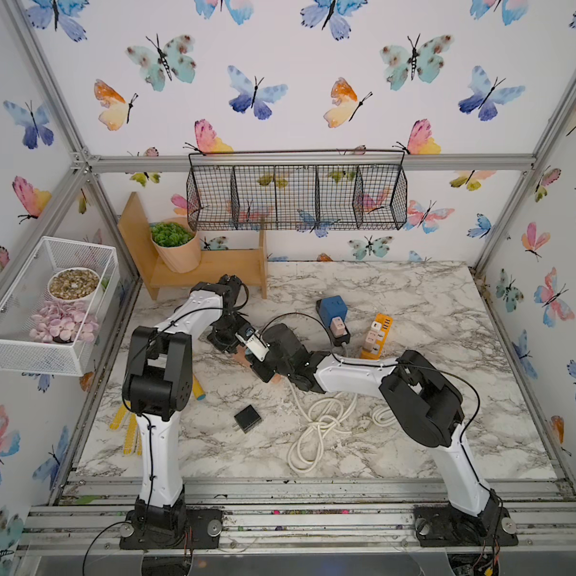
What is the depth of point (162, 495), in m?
0.630
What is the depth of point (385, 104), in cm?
87.1
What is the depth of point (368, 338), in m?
0.968
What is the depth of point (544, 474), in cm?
82.5
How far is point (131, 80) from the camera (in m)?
0.823
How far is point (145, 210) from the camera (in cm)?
109.0
